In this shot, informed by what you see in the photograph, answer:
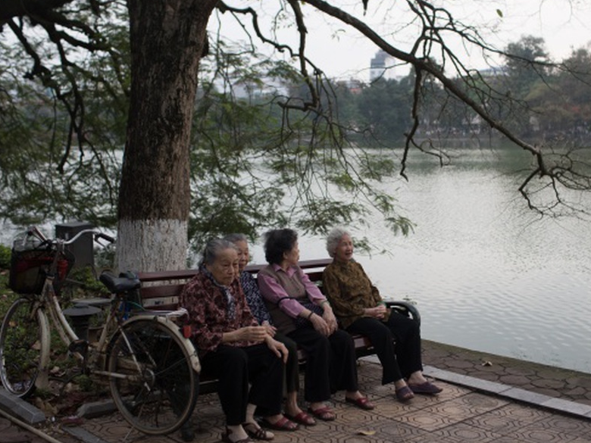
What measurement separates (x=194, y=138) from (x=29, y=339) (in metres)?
5.81

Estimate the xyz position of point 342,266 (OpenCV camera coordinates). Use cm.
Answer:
(29, 28, 518)

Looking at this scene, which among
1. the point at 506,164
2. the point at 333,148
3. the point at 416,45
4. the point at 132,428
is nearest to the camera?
the point at 132,428

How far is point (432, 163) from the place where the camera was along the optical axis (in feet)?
62.7

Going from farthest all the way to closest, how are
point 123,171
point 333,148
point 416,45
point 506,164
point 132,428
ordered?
1. point 506,164
2. point 333,148
3. point 416,45
4. point 123,171
5. point 132,428

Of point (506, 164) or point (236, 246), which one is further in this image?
point (506, 164)

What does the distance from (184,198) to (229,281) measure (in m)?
1.75

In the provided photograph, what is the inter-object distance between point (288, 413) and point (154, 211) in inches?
77.1

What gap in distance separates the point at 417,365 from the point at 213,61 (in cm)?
604

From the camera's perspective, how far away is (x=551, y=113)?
8.70 m

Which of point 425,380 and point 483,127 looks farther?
point 483,127

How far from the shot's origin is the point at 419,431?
171 inches

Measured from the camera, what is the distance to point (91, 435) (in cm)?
426

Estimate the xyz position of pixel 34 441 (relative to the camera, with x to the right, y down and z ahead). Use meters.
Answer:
(-1.32, 1.11, 4.25)

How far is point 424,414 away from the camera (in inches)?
182

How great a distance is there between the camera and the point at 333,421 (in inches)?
179

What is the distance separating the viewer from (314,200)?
1011 centimetres

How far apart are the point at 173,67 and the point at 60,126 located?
25.9 ft

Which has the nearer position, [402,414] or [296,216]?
[402,414]

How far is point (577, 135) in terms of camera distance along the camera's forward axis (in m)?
8.08

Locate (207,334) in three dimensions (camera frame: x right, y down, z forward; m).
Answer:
(-0.44, 0.57, 4.20)

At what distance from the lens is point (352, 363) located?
4.80 metres

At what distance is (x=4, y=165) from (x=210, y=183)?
416cm
